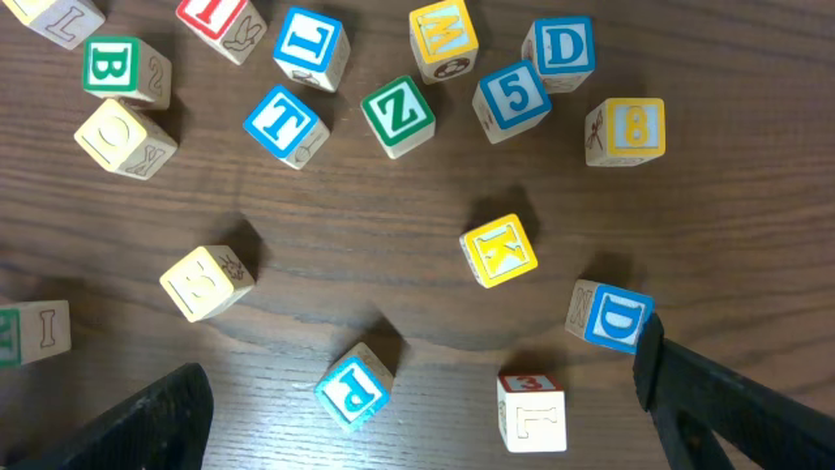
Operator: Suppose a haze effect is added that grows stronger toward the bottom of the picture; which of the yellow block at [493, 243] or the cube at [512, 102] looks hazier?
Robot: the yellow block
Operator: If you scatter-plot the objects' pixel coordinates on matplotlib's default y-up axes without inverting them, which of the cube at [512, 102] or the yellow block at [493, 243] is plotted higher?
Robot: the yellow block
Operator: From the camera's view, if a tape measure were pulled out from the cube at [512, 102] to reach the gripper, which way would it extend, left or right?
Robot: left
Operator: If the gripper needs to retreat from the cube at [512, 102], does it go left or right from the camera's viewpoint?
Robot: left
